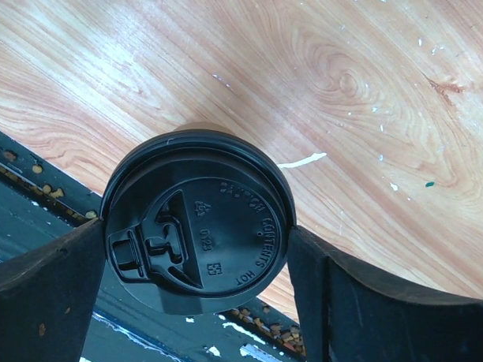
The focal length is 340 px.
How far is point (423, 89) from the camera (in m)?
0.215
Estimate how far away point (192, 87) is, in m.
0.217
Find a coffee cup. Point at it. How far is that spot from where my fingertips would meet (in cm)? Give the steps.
Where the fingertips would meet: at (195, 228), depth ≈ 14.9 cm
Coffee cup: at (197, 197), depth ≈ 13.7 cm
Ahead = object depth − fingertip depth = 13.7 − 14.9 = -1.2 cm
Right of the fingertips ≈ 0.1 cm
Down from the fingertips ≈ -1.4 cm
Total distance = √(ahead² + right² + down²) = √((-1.2)² + 0.1² + (-1.4)²) = 1.8 cm
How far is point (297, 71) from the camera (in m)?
0.212
